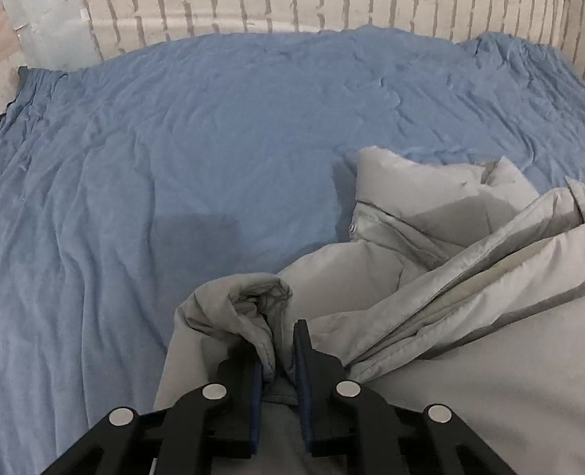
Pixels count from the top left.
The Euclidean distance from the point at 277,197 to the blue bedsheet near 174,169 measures 146 millimetres.
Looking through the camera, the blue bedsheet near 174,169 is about 371 millimetres away.
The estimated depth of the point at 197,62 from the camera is 617 millimetres.
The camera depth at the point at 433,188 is 221 millimetres.
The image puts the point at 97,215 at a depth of 327 millimetres.
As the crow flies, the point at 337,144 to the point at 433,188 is 198 millimetres.
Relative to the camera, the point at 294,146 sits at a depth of 393 millimetres.
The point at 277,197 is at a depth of 334 millimetres.
